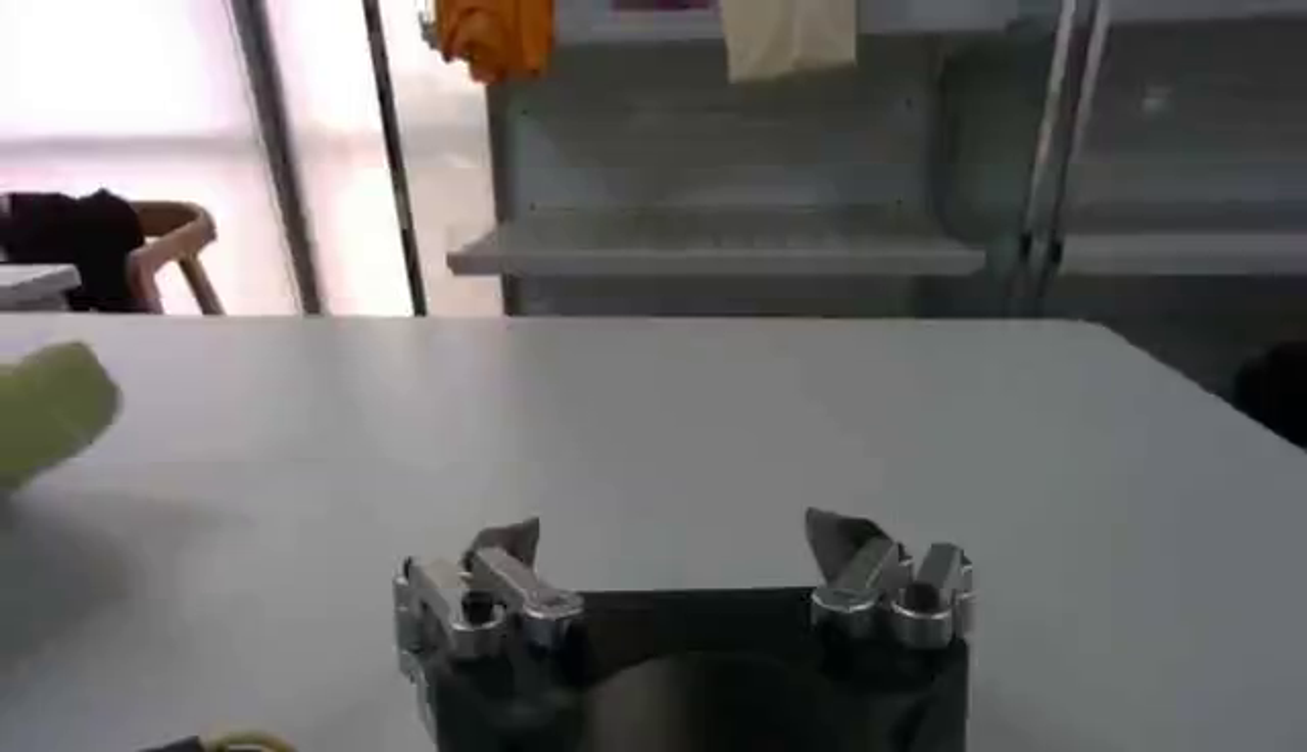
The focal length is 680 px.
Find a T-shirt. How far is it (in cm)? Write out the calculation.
Location: (45, 407)
Opposite edges: (60, 344), (60, 462)
Size in the image = 462 − 344 = 118 px
Real size ≈ 5.7 cm
Distance = focal length × real size / size in the image = 680 × 5.7 / 118 = 32.8 cm
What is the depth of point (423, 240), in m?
1.808
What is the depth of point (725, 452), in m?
0.391
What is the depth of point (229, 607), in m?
0.281
